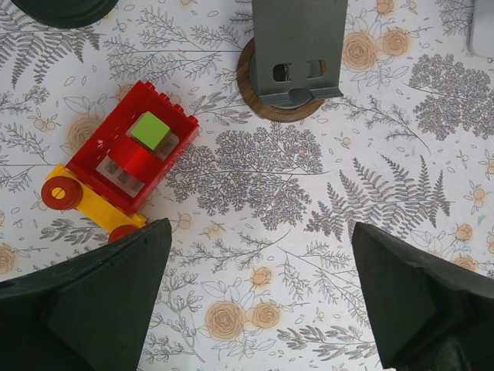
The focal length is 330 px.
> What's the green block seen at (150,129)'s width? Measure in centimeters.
That'd be about 3.0 cm.
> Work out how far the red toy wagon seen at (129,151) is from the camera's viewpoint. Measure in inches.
11.6 in or so.
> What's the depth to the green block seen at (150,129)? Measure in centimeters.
Approximately 29.2 cm.
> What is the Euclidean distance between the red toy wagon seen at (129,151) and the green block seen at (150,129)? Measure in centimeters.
Looks like 2.7 cm.
